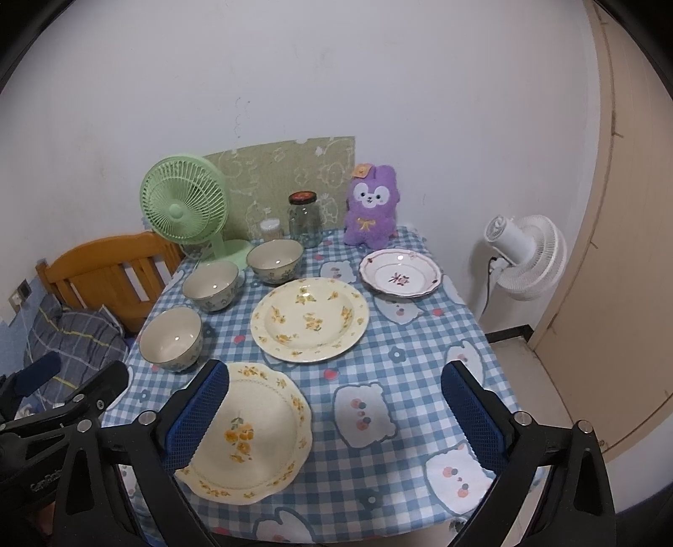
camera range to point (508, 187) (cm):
69.4
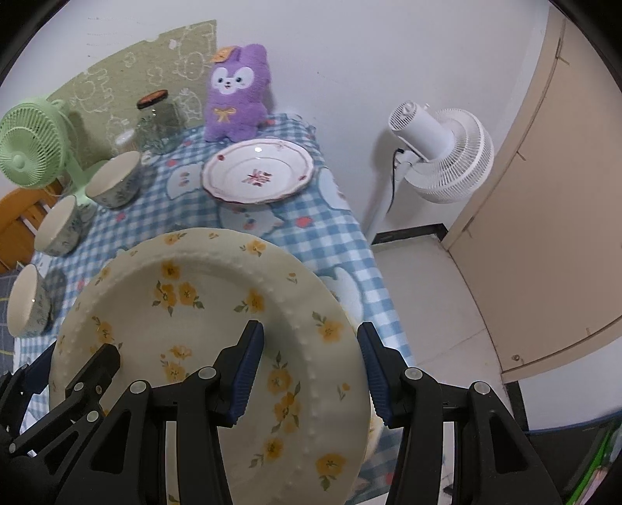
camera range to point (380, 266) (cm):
116.5
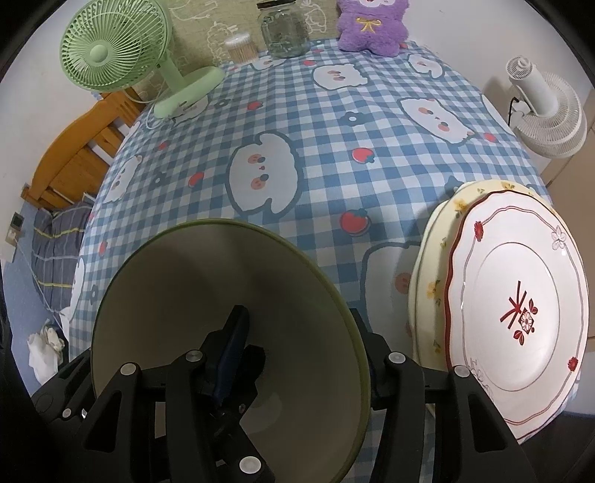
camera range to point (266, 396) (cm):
11.3
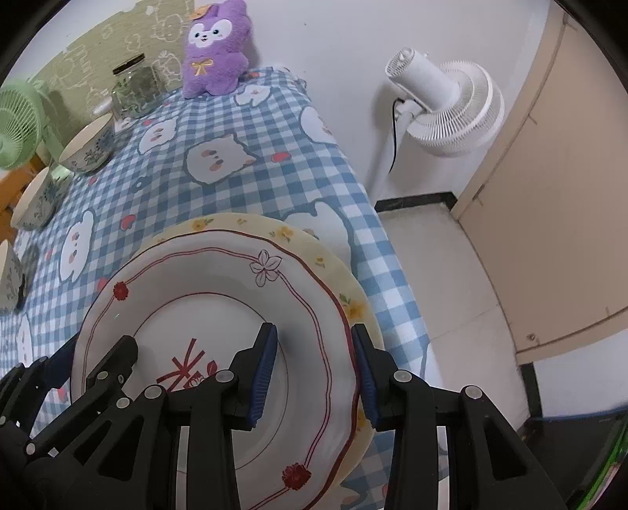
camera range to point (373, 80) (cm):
49.4
